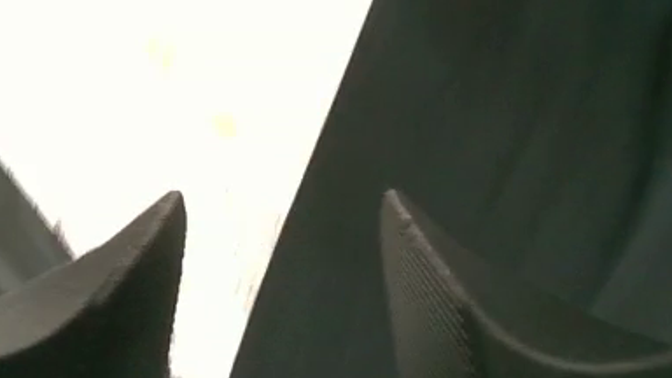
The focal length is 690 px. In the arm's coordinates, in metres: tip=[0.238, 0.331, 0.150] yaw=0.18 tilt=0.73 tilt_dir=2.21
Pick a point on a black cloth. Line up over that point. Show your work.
Black cloth: at (597, 77)
Going straight down, the gripper lands at: (412, 92)
Error right in the picture ≈ 0.066 m
Error up in the picture ≈ 0.010 m
Picture right, in the arm's axes = (cos(yaw), sin(yaw)) = (cos(0.18), sin(0.18)) = (0.984, 0.179)
Picture up, in the arm's axes = (-sin(yaw), cos(yaw)) = (-0.179, 0.984)
Move = error right · picture right + error up · picture up = 0.066 · (0.984, 0.179) + 0.010 · (-0.179, 0.984) = (0.063, 0.022) m
New position = tip + move = (0.238, 0.331) + (0.063, 0.022) = (0.301, 0.353) m
Distance to move = √(0.063² + 0.022²) = 0.067 m
Lined up already (within 0.02 m)? 0.067 ≥ 0.02, so no
